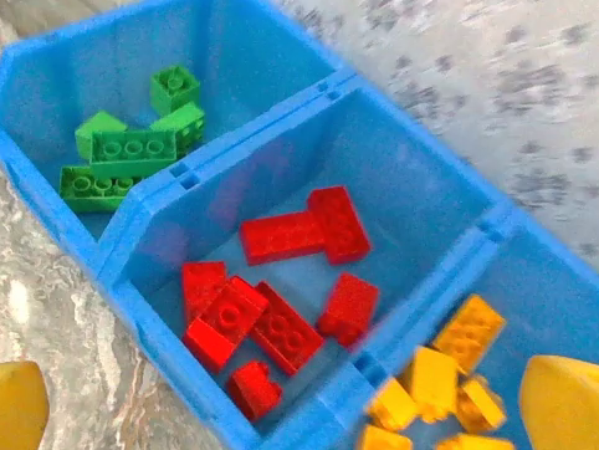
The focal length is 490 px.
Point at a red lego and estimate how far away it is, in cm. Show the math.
Location: (282, 332)
Endpoints: (260, 345), (294, 311)
Size in pixels = √((294 - 260)² + (345 - 311)²) = 48 px
Real size ≈ 3.5 cm
Depth = focal length × real size / size in pixels = 490 × 3.5 / 48 = 35.7 cm
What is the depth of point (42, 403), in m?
0.094
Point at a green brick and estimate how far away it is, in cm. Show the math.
Location: (174, 86)
Endpoints: (151, 97), (196, 79)
Size in pixels = √((196 - 151)² + (97 - 79)²) = 48 px
Real size ≈ 4.4 cm
Depth = focal length × real size / size in pixels = 490 × 4.4 / 48 = 44.9 cm
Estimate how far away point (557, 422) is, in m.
0.083
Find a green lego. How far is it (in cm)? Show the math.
Location: (127, 154)
Endpoints: (90, 155), (175, 151)
Size in pixels = √((175 - 90)² + (155 - 151)²) = 85 px
Real size ≈ 6.4 cm
Depth = focal length × real size / size in pixels = 490 × 6.4 / 85 = 36.9 cm
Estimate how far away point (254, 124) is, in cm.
32.8
